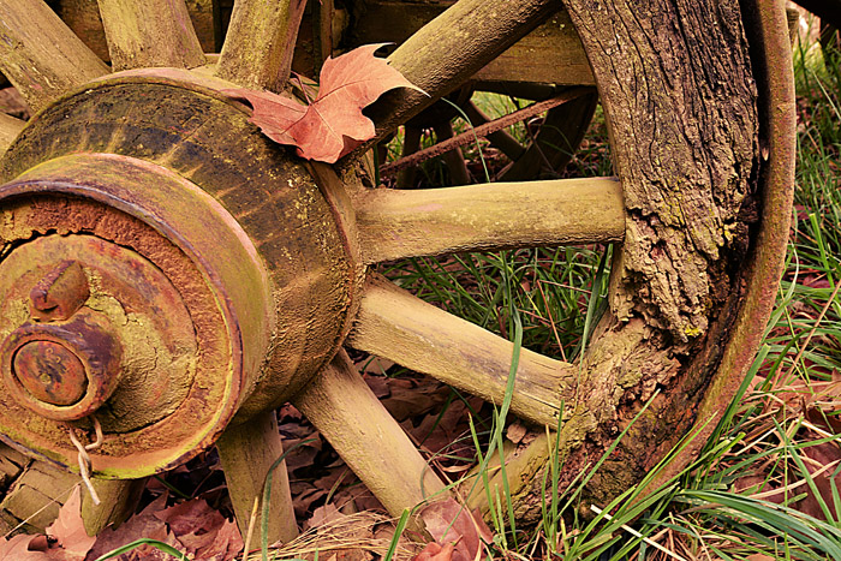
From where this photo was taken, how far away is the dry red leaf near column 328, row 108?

Roughly 93.0 cm.

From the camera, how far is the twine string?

That's 91.4 cm.

